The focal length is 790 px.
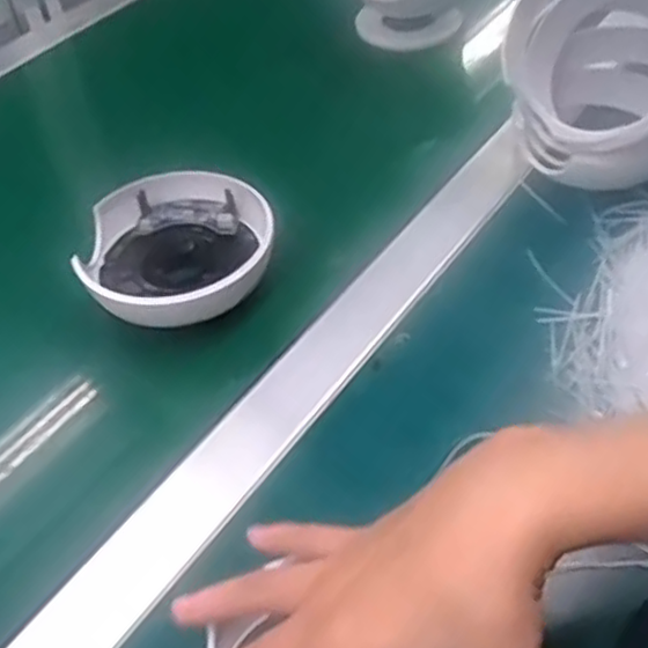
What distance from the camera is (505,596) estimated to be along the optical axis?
250 mm

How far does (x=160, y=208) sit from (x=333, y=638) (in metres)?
0.325

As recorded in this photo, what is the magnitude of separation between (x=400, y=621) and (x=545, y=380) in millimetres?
210

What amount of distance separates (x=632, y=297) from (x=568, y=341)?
48 millimetres

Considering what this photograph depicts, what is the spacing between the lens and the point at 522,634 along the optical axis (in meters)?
0.251

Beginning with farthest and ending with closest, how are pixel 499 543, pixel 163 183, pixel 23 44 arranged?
1. pixel 23 44
2. pixel 163 183
3. pixel 499 543

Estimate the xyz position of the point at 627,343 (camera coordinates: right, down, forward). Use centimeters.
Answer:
(16.5, 1.0, 43.1)

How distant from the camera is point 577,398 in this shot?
0.416 meters

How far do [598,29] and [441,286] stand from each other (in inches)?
9.46

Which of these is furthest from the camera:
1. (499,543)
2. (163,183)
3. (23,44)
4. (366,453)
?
(23,44)

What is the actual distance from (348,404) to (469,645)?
0.180 metres

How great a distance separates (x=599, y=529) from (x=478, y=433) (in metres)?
0.156

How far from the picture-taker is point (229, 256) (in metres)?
0.494

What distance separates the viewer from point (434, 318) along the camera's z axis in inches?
17.89

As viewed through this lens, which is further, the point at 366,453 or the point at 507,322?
the point at 507,322

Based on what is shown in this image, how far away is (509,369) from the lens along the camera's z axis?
0.433 metres

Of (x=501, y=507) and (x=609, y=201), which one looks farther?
(x=609, y=201)

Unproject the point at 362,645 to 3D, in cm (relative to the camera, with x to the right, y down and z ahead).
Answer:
(1.2, 10.3, 25.4)

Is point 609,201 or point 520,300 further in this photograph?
point 609,201

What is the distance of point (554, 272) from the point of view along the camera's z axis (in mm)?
476

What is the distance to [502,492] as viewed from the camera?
253 mm

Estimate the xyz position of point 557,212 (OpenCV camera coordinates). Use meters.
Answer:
(0.153, -0.073, 0.516)

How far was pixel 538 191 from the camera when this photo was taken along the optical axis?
1.739 feet
